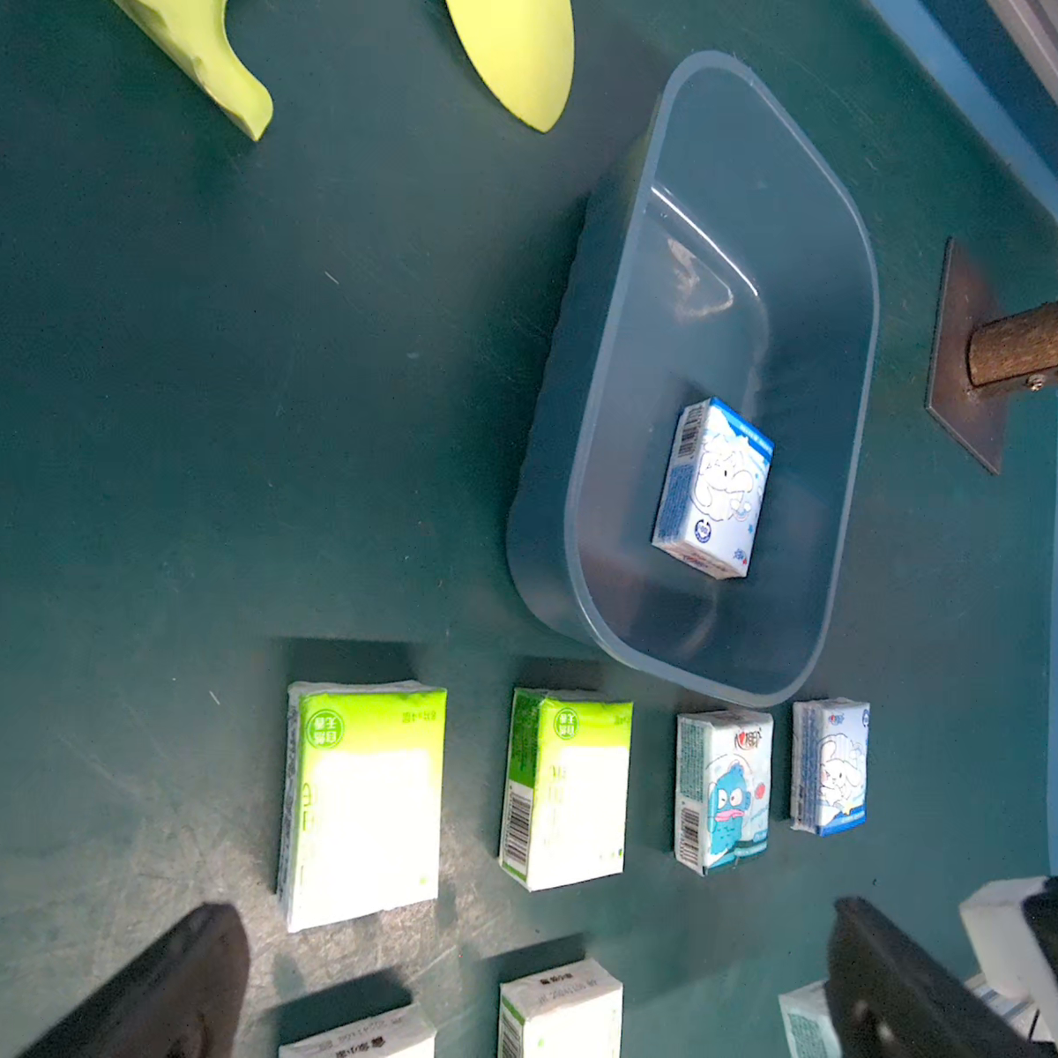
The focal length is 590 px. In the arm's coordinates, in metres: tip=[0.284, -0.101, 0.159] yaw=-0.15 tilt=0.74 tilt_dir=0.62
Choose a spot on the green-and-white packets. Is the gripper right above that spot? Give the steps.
Green-and-white packets: at (360, 805)
Spot straight below the gripper: (339, 734)
Gap right in the image ≈ 0.007 m
Gap up in the image ≈ -0.022 m
Image right, in the arm's axes = (cos(yaw), sin(yaw)) = (cos(-0.15), sin(-0.15)) = (0.989, -0.149)
Image up, in the arm's axes = (-sin(yaw), cos(yaw)) = (0.149, 0.989)
Move = gap right * image right + gap up * image up = 0.007 * (0.989, -0.149) + (-0.022) * (0.149, 0.989) = (0.004, -0.023) m
New position = tip + move = (0.284, -0.101) + (0.004, -0.023) = (0.288, -0.124) m
Length of the move = sqrt(0.004^2 + (-0.023)^2) = 0.023 m
Lined up (within 0.02 m)? 0.023 >= 0.02, so no
